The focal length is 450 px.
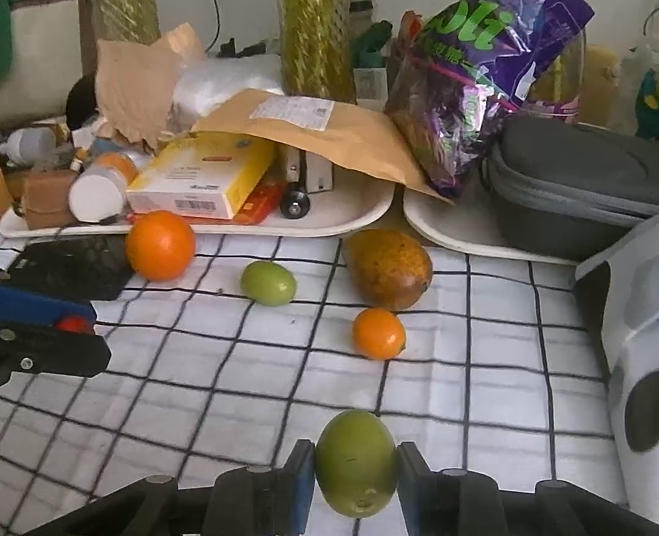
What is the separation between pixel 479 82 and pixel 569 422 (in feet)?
0.812

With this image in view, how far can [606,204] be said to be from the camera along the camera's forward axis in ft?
0.808

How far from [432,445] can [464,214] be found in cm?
19.2

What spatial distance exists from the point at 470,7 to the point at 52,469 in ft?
1.364

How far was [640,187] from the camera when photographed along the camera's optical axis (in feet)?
0.797

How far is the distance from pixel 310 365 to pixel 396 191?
0.623ft

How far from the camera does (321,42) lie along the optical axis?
1.334 feet

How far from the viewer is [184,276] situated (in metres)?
0.328

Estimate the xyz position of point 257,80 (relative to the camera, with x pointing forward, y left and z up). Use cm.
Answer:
(43.4, 7.4, 19.2)

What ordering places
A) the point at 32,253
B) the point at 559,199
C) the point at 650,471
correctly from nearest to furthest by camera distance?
the point at 650,471 < the point at 559,199 < the point at 32,253

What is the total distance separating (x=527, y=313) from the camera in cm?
27.2

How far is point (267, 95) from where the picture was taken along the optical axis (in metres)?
0.405

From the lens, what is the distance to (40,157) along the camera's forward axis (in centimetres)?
79.0

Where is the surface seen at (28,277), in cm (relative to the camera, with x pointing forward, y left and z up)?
(33.9, 26.4, 0.2)

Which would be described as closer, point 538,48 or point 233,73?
point 538,48

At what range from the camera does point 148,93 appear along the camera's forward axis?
0.412 metres

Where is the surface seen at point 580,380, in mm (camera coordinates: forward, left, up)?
(227, -143, -60)

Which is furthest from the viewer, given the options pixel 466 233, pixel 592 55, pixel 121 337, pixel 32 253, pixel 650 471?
pixel 592 55

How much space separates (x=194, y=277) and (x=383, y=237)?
13.9 cm

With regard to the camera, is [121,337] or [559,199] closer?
[559,199]

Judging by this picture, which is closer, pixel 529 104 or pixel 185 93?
pixel 529 104

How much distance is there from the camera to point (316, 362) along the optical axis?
256 mm

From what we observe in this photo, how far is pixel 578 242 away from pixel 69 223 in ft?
1.392
